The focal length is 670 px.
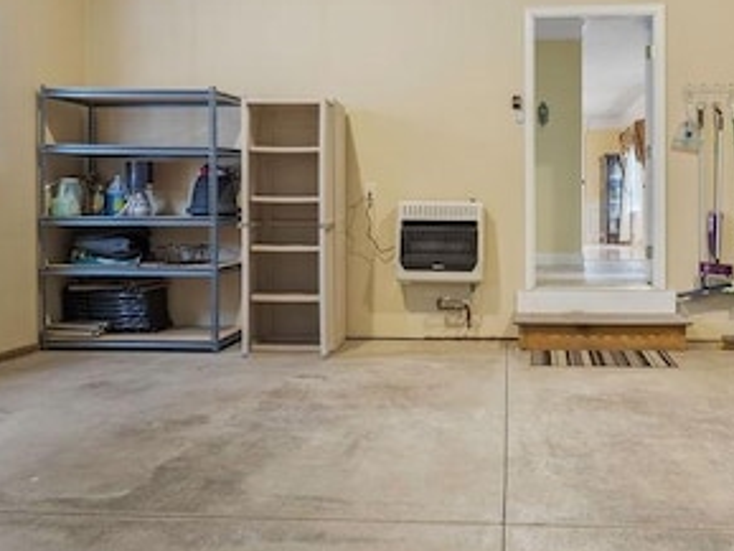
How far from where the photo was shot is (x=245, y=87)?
16.3ft

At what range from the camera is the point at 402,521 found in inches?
77.3

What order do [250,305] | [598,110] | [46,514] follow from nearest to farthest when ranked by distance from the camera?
[46,514] < [250,305] < [598,110]

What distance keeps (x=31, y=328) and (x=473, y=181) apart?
308cm

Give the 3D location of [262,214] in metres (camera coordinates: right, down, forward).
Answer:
(-0.69, -0.46, 4.91)

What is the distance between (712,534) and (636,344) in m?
2.61

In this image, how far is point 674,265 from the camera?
440cm

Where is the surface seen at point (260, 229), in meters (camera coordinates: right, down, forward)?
(-0.71, -0.35, 4.90)

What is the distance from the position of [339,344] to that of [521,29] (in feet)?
8.35

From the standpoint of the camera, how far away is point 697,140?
14.1 feet

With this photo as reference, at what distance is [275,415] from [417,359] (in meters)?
1.31

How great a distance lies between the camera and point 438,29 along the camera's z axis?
4.65 meters

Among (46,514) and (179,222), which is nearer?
(46,514)

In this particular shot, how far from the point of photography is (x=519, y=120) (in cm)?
454

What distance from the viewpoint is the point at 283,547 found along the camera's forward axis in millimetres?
1869

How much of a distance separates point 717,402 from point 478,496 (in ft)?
5.21

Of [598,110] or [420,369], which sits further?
[598,110]

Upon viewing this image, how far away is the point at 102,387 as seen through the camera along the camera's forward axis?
3.75 m

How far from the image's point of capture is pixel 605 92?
10.2m

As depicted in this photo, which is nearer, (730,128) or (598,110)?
(730,128)

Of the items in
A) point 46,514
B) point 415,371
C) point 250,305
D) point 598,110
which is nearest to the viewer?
point 46,514

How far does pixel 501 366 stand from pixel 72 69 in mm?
3711

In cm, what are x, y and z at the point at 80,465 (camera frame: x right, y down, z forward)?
(-96, 65, 257)
